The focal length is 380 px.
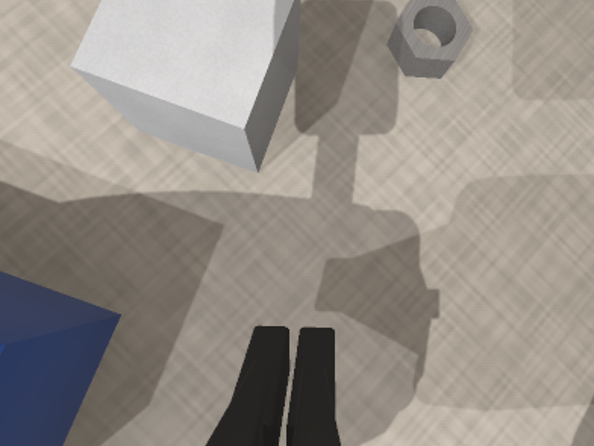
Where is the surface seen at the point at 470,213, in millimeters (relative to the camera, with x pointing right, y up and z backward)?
(68, 3, -142)

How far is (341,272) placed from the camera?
0.454 ft

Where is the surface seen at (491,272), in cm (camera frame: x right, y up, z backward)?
(7.6, -1.9, -13.9)

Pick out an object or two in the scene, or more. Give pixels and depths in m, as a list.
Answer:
- nut [438, 23]: 0.145 m
- block [194, 44]: 0.101 m

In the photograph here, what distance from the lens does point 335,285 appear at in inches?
5.42

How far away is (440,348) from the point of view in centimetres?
13.5

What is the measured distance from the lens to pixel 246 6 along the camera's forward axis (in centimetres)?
10.3

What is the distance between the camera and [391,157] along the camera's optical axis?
0.144m

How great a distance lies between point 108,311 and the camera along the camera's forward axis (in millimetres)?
132

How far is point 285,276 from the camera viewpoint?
138 millimetres

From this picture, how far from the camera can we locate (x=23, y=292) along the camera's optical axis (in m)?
0.121
